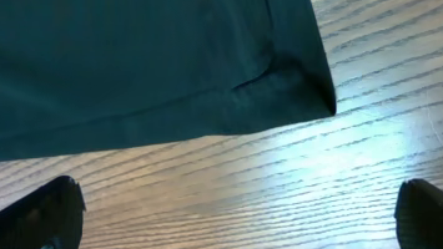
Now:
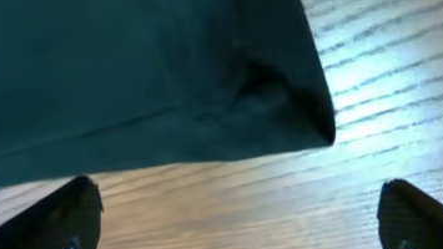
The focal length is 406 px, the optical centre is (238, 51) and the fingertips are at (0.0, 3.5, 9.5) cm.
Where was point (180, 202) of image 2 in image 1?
[192, 184]
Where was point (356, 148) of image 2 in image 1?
[334, 139]
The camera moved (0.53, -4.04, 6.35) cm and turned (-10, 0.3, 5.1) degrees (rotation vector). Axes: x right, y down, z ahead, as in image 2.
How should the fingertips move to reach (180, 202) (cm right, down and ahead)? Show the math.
Same point in image 1: (192, 184)
Lens distortion: small
Corrected for the turn = (192, 184) rotated by (10, -0.3, -5.1) degrees = (200, 113)
Shift in y = 113 − 202 = -89 px
Pixels from centre = 113 − 51 = 62 px
Depth = (focal length × move down − pixels from centre × move ahead) ÷ shift = (406 × (-4.04) − 62 × 6.35) ÷ (-89) = (-1640.24 − 393.7) ÷ (-89) = -2033.94 ÷ (-89) = 22.9 cm
Right of the camera = (x − centre x) × depth ÷ focal length = (180 − 238) × 22.9 ÷ 406 = -3.3 cm
Down from the camera = (y − centre y) × depth ÷ focal length = (202 − 51) × 22.9 ÷ 406 = 8.5 cm
From the fingertips = (right, down, depth) − fingertips = (-3.3, 8.5, 22.9) − (0.0, 3.5, 9.5) = (-3.3, 5.0, 13.4) cm
If I closed now, would that point be between the fingertips? no
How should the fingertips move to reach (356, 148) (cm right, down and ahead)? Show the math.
Same point in image 1: (334, 139)
Lens distortion: small
Corrected for the turn = (334, 139) rotated by (10, -0.3, -5.1) degrees = (334, 58)
Shift in y = 58 − 148 = -90 px
Pixels from centre = 58 − 51 = 7 px
Depth = (focal length × move down − pixels from centre × move ahead) ÷ shift = (406 × (-4.04) − 7 × 6.35) ÷ (-90) = (-1640.24 − 44.45) ÷ (-90) = -1684.69 ÷ (-90) = 18.7 cm
Right of the camera = (x − centre x) × depth ÷ focal length = (356 − 238) × 18.7 ÷ 406 = 5.4 cm
Down from the camera = (y − centre y) × depth ÷ focal length = (148 − 51) × 18.7 ÷ 406 = 4.5 cm
From the fingertips = (right, down, depth) − fingertips = (5.4, 4.5, 18.7) − (0.0, 3.5, 9.5) = (5.4, 1.0, 9.2) cm
If I closed now, would that point be between the fingertips? no
